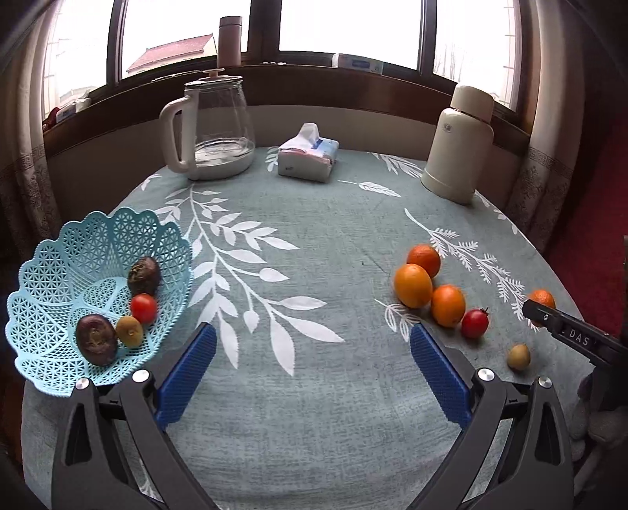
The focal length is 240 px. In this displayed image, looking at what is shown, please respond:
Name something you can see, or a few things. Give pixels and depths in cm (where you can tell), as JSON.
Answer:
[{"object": "table", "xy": [333, 244], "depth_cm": 28.2}, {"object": "blue basket", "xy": [58, 271]}]

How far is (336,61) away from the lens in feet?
1.575

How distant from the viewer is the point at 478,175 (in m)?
0.394

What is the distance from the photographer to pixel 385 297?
229mm

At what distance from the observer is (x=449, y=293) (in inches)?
7.85

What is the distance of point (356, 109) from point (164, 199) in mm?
522

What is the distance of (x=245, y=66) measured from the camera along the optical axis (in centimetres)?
45.5

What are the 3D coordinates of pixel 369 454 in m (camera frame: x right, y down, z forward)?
(0.037, 0.132, 0.116)

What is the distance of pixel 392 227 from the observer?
31.8cm

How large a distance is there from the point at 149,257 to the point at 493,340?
36.1 centimetres

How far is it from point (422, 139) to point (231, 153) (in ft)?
1.817

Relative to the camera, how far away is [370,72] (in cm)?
49.2

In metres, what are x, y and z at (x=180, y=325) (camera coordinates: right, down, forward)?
(-0.117, 0.061, 0.182)

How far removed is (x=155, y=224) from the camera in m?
0.215

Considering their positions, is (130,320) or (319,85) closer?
(130,320)

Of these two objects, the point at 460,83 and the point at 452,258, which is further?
the point at 460,83

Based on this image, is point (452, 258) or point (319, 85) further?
point (319, 85)

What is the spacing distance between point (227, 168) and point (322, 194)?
7.23 inches
